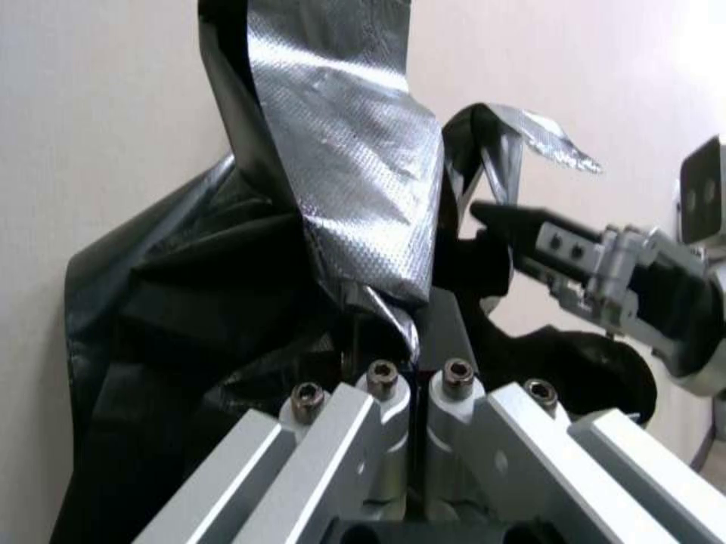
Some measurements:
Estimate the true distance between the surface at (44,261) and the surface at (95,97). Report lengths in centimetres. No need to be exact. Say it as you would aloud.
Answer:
eight centimetres
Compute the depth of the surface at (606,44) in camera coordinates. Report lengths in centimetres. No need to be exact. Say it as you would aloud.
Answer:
seventy-five centimetres
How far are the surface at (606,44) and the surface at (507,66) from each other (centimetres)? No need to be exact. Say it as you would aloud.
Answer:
forty centimetres
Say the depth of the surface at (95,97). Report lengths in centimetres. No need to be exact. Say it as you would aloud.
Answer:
twenty-two centimetres
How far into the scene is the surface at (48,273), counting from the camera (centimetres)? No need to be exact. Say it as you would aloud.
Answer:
twenty centimetres
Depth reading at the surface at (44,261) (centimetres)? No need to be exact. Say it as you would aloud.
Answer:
twenty centimetres
